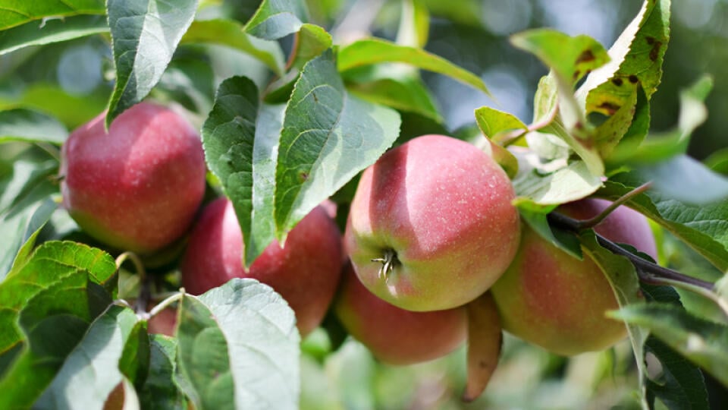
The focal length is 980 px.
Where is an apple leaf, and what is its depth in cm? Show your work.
Location: (325, 141)
Opposite edges: (280, 240), (346, 93)
Span in pixels = √((346 − 280)² + (240 − 93)²) = 161 px
Physical span ≈ 6.4 cm
Distance = focal length × physical span / span in pixels = 980 × 6.4 / 161 = 39.0 cm
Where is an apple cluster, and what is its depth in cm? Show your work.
Location: (379, 253)
Opposite edges: (65, 180), (611, 294)
Span in pixels = √((611 − 65)² + (294 − 180)²) = 558 px
Physical span ≈ 25.1 cm
Distance = focal length × physical span / span in pixels = 980 × 25.1 / 558 = 44.1 cm
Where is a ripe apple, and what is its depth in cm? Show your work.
Location: (432, 225)
Opposite edges: (376, 294), (487, 155)
Span in pixels = √((487 − 376)² + (294 − 155)²) = 178 px
Physical span ≈ 7.4 cm
Distance = focal length × physical span / span in pixels = 980 × 7.4 / 178 = 40.7 cm
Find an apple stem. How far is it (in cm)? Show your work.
Location: (610, 208)
Opposite edges: (577, 230), (651, 182)
Span in pixels = √((651 − 577)² + (230 − 182)²) = 88 px
Physical span ≈ 3.6 cm
Distance = focal length × physical span / span in pixels = 980 × 3.6 / 88 = 40.1 cm
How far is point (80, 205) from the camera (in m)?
0.442
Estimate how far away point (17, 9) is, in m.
0.424
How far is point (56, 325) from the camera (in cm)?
36.2
